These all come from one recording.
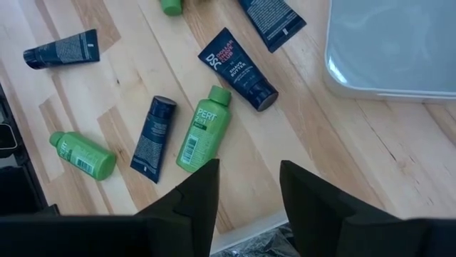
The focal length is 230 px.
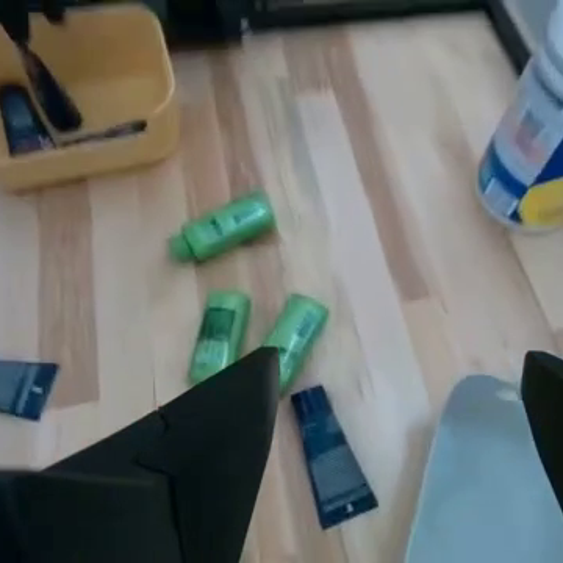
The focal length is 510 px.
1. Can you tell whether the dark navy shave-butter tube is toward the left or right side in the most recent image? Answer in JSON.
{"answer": "left"}
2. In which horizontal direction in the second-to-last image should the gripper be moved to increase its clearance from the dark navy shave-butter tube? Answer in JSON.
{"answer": "right"}
